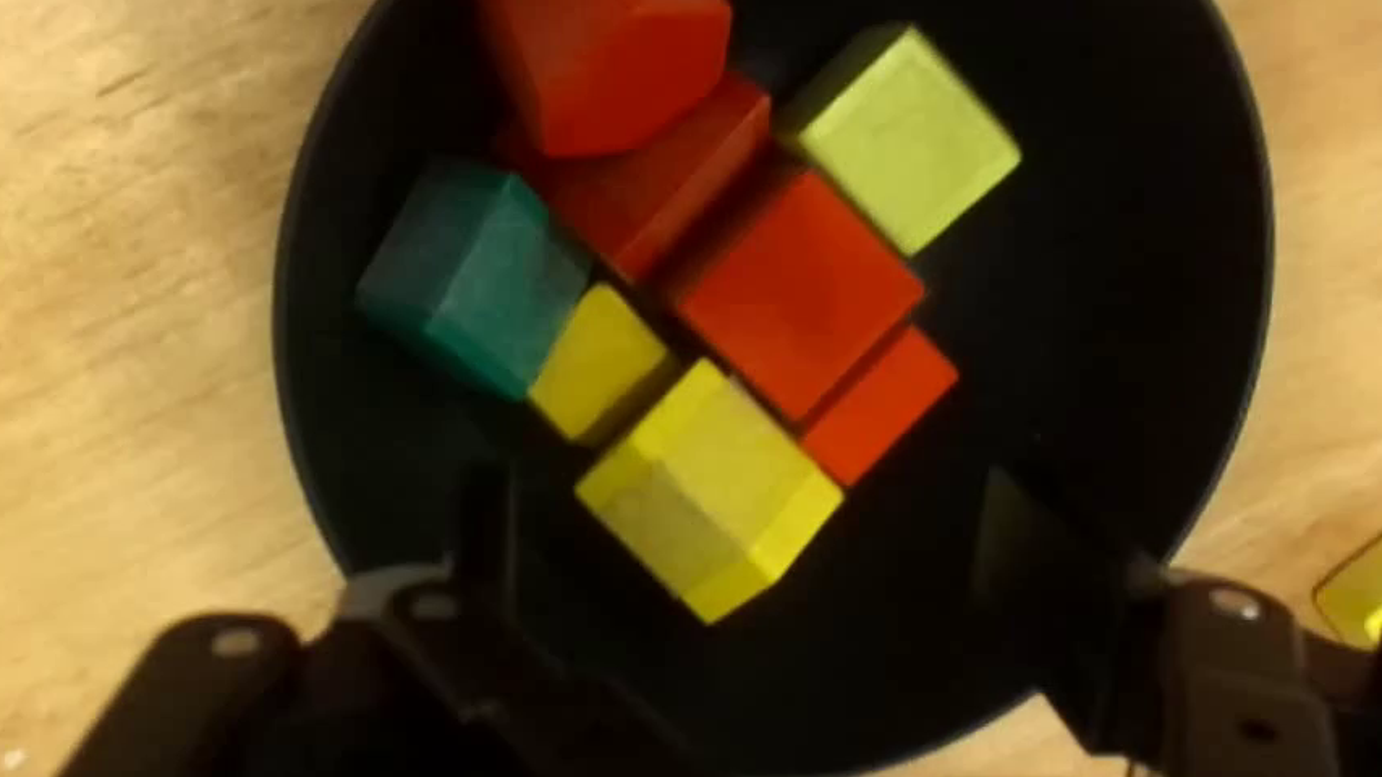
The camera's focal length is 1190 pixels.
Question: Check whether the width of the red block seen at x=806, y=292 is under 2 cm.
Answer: no

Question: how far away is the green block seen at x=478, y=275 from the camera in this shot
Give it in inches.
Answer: about 8.5 in

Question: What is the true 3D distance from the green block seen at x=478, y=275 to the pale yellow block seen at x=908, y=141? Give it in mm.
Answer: about 82 mm

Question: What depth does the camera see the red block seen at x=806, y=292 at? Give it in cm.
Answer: about 22.5 cm

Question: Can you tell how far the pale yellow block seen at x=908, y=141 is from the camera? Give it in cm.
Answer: about 21.6 cm

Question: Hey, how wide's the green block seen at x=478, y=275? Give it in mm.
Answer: about 38 mm

